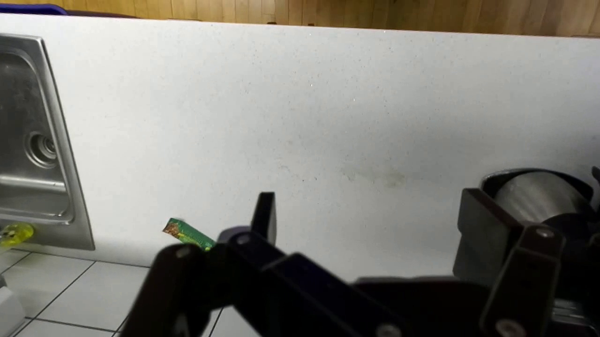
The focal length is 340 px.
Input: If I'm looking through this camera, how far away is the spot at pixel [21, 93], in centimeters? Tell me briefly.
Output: The estimated depth of the spot at pixel [21, 93] from the camera is 92.5 cm.
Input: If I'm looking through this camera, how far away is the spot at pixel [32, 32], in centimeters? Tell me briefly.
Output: The estimated depth of the spot at pixel [32, 32] from the camera is 72.4 cm.
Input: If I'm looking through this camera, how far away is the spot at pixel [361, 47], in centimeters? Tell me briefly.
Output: The estimated depth of the spot at pixel [361, 47] from the camera is 64.2 cm.
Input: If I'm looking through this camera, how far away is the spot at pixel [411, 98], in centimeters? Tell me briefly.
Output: The estimated depth of the spot at pixel [411, 98] from the camera is 66.5 cm.
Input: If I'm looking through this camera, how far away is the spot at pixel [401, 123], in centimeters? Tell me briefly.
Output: The estimated depth of the spot at pixel [401, 123] from the camera is 68.6 cm.
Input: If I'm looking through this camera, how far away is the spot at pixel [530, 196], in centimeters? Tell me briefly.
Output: The estimated depth of the spot at pixel [530, 196] from the camera is 62.8 cm.
